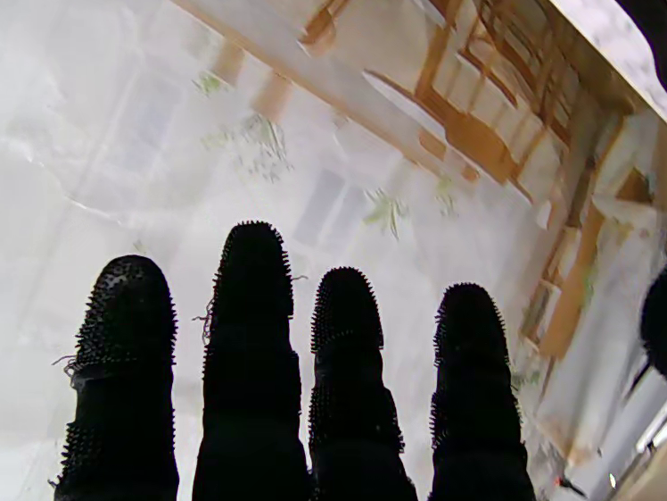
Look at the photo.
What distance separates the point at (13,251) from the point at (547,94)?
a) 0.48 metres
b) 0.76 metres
b

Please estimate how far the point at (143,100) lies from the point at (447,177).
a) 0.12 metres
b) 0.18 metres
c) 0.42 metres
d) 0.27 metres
c

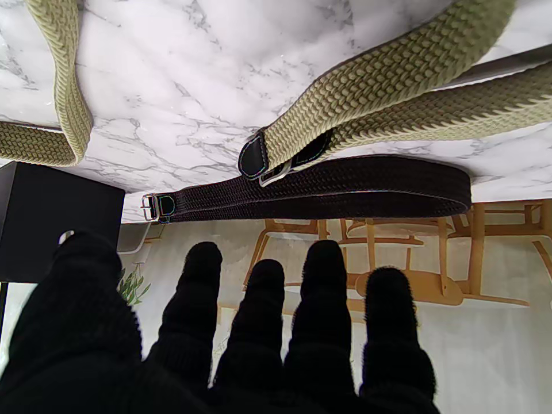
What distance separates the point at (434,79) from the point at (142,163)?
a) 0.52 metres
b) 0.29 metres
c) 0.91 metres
b

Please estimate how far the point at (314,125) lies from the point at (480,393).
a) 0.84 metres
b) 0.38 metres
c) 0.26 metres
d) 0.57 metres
d

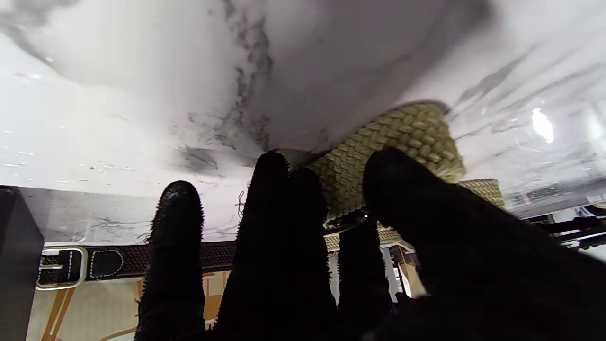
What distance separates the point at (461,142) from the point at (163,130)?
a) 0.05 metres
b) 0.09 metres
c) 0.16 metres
c

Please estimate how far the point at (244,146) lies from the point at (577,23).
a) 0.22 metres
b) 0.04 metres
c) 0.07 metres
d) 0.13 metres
d

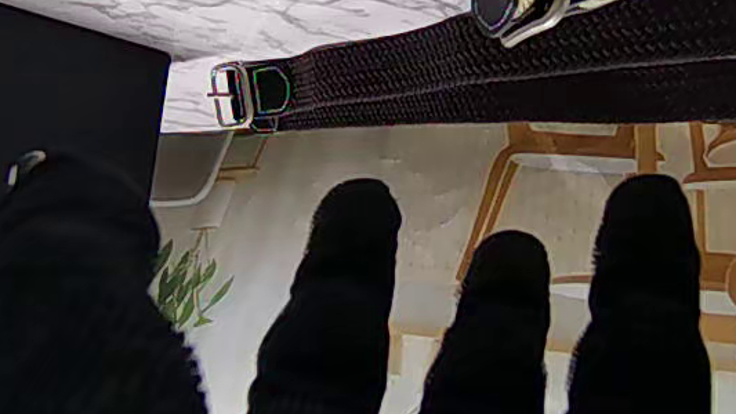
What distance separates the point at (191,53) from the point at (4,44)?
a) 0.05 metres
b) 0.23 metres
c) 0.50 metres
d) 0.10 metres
d

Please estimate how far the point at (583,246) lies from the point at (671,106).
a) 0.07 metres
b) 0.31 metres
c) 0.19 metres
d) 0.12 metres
b

